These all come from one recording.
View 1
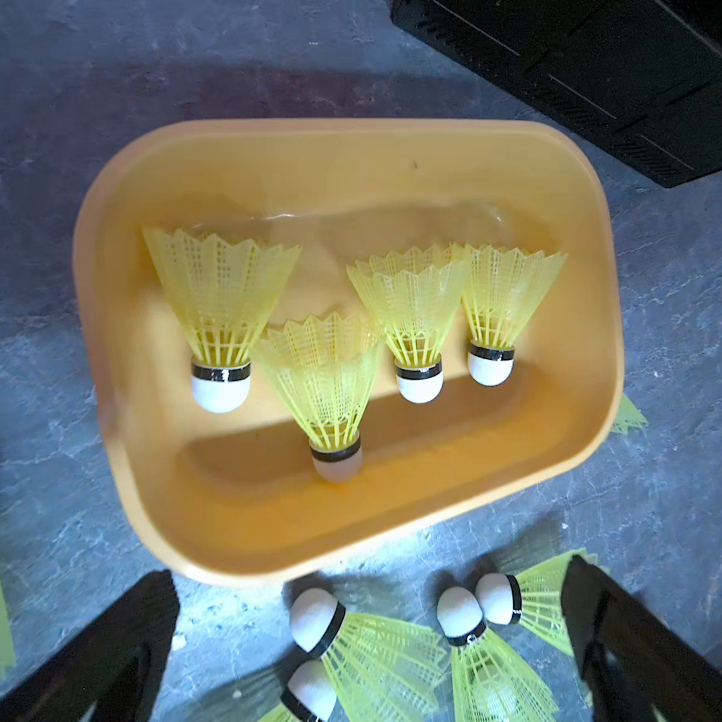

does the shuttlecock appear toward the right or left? left
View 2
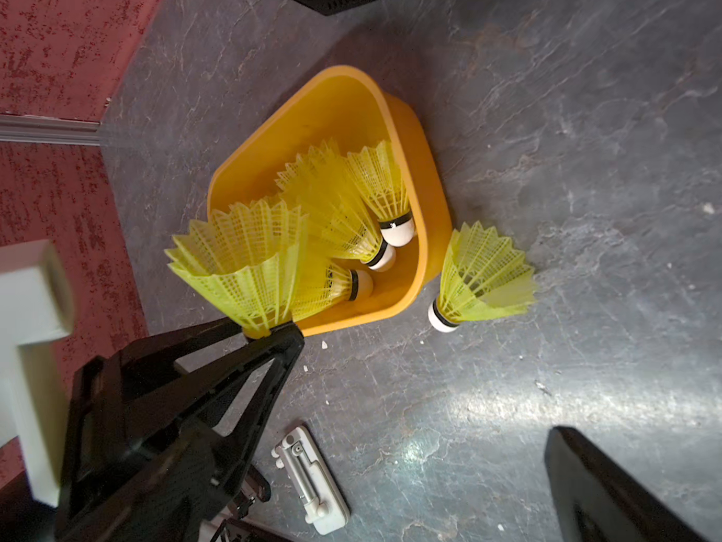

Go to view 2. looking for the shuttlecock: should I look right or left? right
